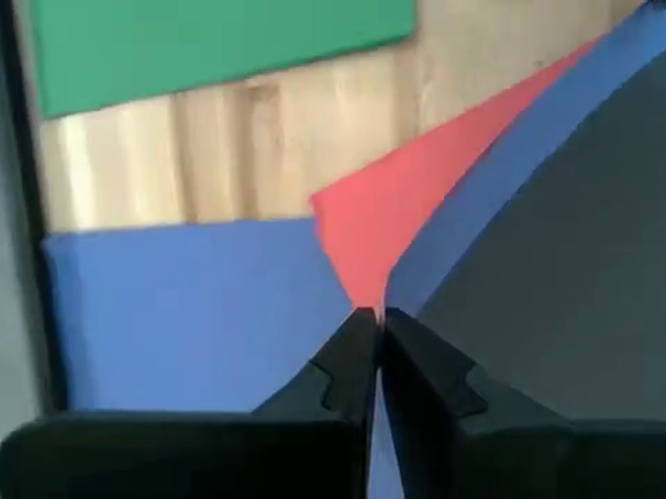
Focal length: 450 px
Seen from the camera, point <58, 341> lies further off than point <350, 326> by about 28.9 centimeters.
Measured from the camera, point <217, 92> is 29.7 centimeters away.
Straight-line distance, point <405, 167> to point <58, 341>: 32.8 centimeters.
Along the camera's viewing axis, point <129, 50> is 31.8 centimeters out.
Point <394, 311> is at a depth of 10.1 centimeters.
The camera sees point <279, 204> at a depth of 29.1 centimeters.
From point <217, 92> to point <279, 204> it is 8.6 centimeters.
